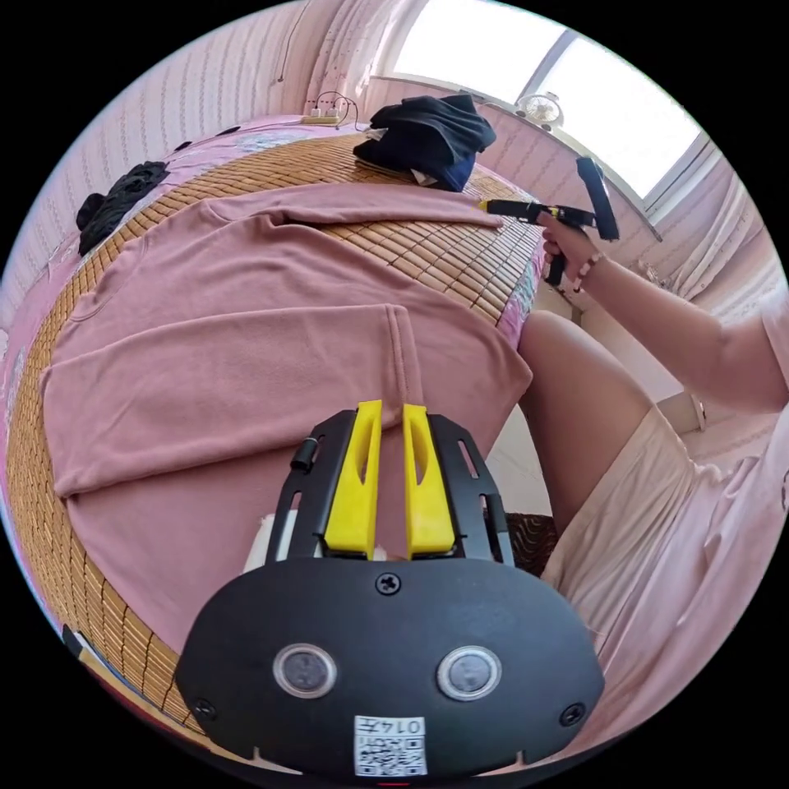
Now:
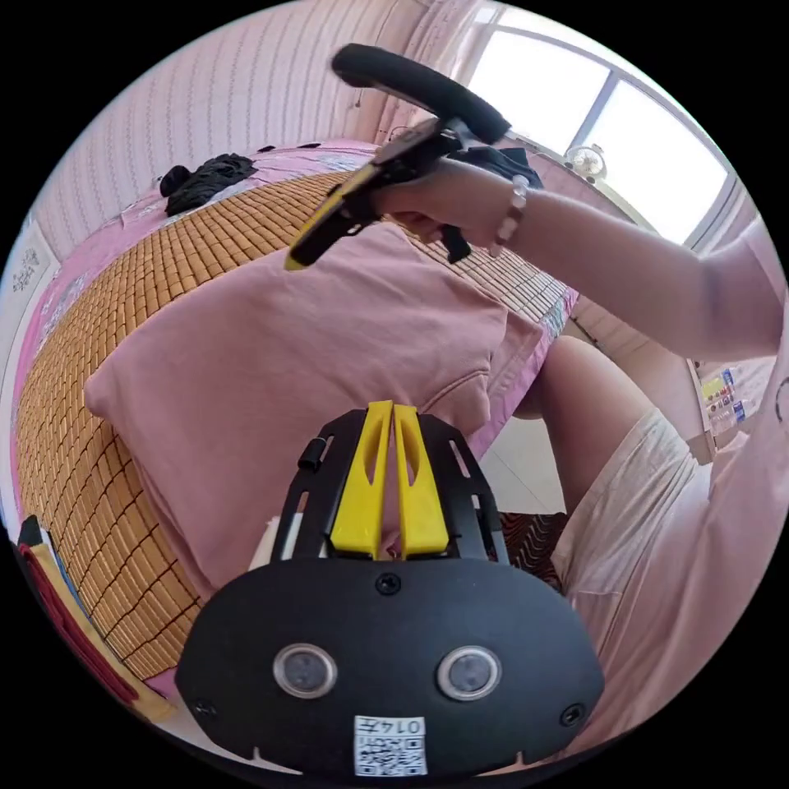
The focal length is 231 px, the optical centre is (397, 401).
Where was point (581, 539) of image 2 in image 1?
[572, 566]
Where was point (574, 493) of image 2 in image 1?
[563, 508]
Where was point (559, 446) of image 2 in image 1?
[543, 452]
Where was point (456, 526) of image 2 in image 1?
on the gripper
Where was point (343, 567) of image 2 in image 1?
on the gripper
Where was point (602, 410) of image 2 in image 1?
[594, 416]
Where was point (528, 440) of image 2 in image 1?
hidden
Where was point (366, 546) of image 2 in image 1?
on the gripper
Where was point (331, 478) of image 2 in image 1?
on the gripper
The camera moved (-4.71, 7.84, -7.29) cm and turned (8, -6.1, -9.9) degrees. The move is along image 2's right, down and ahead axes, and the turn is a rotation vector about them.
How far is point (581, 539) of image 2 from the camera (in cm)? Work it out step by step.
Match in image 1: (572, 566)
Lens distortion: too large to triangulate
Depth by eye ≈ 20.5 cm
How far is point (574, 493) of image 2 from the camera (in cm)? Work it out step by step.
Match in image 1: (563, 508)
Lens distortion: too large to triangulate
Depth by eye ≈ 27.4 cm
